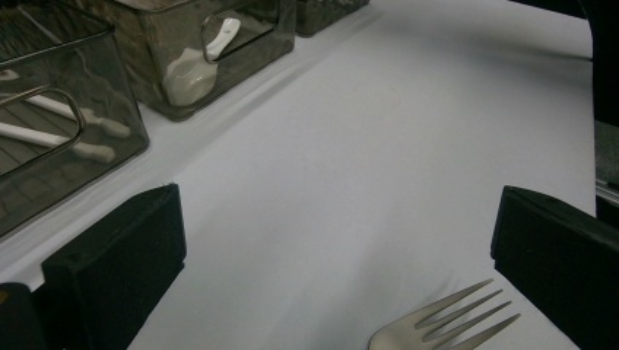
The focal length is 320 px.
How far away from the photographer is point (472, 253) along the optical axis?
6.81 inches

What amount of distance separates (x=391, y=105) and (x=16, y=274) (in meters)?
0.259

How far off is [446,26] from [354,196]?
1.006 ft

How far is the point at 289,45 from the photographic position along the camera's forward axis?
30.0 centimetres

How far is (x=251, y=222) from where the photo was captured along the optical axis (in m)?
0.176

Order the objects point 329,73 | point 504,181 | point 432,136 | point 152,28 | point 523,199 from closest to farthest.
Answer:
point 523,199 → point 152,28 → point 504,181 → point 432,136 → point 329,73

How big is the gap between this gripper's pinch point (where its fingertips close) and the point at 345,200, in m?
0.080

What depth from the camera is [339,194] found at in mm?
194

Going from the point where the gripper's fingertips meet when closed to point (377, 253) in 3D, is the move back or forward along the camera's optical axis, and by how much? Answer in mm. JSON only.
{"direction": "forward", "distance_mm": 56}

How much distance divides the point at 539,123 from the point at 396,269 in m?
0.200

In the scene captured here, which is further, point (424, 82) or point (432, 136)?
point (424, 82)

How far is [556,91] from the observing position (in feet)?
0.985

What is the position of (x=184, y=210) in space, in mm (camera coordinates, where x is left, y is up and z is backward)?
(70, -20, -178)

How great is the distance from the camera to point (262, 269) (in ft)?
0.518

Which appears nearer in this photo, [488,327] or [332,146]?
[488,327]

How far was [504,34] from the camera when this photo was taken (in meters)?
0.384

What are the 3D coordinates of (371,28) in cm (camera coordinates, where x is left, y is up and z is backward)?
(-7.3, 16.9, -36.4)

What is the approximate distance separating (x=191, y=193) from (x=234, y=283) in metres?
0.064

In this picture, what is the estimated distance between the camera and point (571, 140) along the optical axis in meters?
0.249

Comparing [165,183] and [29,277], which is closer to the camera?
[29,277]

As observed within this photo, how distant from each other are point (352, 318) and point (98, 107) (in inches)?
6.58

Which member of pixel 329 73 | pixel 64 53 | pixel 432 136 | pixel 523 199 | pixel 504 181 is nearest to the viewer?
pixel 523 199

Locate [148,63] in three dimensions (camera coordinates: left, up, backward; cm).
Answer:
(10.0, 7.0, -19.6)

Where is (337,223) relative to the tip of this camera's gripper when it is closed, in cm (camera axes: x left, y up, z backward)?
(-0.6, -2.1, -6.7)

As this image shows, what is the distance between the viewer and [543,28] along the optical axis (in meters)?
0.405

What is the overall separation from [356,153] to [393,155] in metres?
0.026

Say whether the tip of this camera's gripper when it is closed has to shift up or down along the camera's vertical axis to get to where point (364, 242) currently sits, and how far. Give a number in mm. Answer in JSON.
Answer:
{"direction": "down", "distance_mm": 30}
